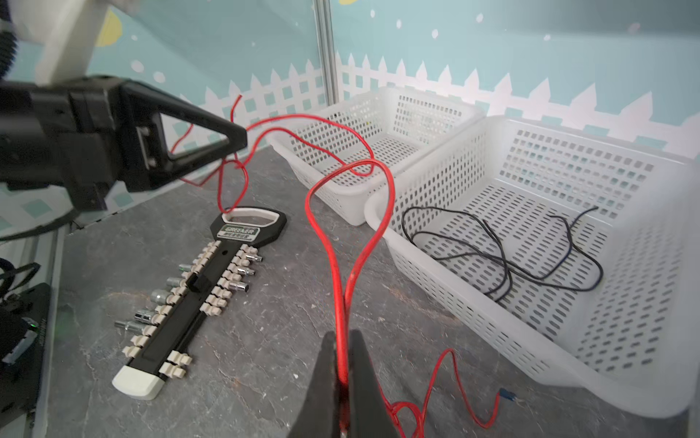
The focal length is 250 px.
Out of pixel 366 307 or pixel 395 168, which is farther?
pixel 395 168

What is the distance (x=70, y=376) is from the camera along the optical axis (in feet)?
0.94

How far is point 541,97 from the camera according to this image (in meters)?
0.42

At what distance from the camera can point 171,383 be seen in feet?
0.89

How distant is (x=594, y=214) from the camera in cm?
36.8

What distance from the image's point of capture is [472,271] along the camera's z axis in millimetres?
333

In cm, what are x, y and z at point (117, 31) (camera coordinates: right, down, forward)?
(-43.0, -31.6, 46.5)

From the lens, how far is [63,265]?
42.1 centimetres

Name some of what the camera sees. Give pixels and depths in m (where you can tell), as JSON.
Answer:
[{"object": "thin black wire", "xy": [505, 265]}, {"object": "black socket rail", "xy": [166, 333], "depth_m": 0.300}, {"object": "red cable", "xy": [342, 356]}]

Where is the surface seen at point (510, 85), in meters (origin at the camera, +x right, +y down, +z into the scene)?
(0.302, -0.209, 0.445)

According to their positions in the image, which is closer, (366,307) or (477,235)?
(366,307)

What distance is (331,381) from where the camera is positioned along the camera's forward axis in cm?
7.2

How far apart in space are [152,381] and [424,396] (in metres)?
0.28

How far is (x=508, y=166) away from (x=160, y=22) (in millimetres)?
727

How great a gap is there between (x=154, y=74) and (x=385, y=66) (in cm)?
52.9

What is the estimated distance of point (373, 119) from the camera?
0.60m

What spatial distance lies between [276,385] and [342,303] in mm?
228

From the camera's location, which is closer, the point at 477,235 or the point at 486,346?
the point at 486,346
